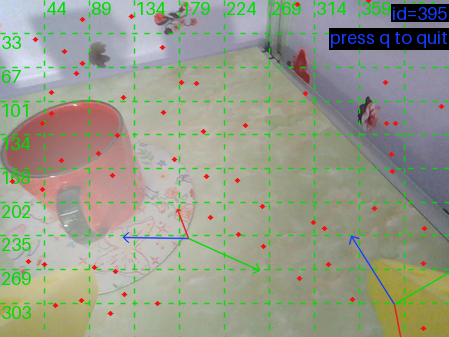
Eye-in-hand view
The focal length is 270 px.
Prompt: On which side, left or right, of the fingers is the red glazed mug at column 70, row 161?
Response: left

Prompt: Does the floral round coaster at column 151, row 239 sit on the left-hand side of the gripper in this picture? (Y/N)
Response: Y

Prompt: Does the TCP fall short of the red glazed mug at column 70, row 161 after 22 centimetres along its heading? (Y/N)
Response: N

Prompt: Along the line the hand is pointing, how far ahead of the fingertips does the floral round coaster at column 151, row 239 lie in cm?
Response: 12.3 centimetres

